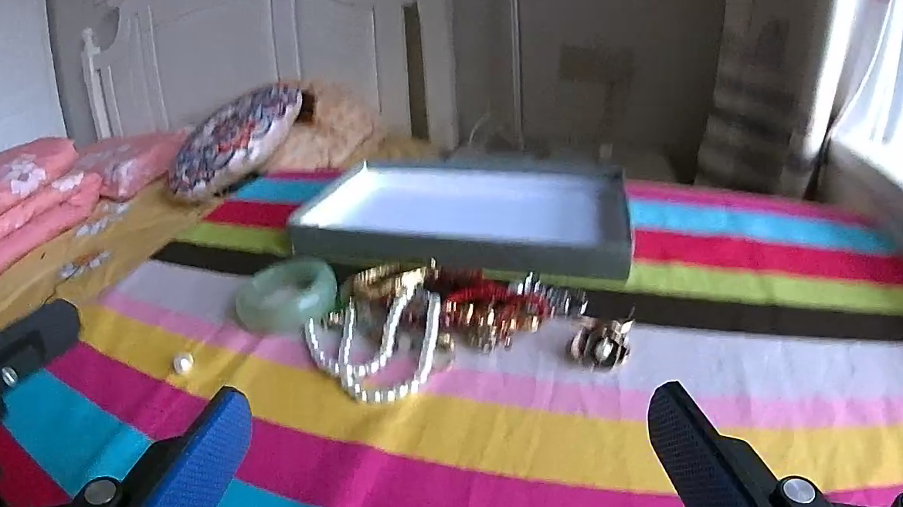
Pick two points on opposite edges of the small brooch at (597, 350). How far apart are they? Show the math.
Real size ≈ 2.8 cm
Edges: (597, 369), (598, 321)
Apparent size = √((598 − 597)² + (369 − 321)²) = 48 px
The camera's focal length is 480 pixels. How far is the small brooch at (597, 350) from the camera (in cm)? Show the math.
Distance from the camera = focal length × real size ÷ apparent size = 480 × 2.8 ÷ 48 = 28.0 cm
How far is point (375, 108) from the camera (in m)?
1.215
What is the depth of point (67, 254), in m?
0.840
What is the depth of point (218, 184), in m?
0.914
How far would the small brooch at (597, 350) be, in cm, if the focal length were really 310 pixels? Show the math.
Distance from the camera = focal length × real size ÷ apparent size = 310 × 2.8 ÷ 48 = 18.1 cm
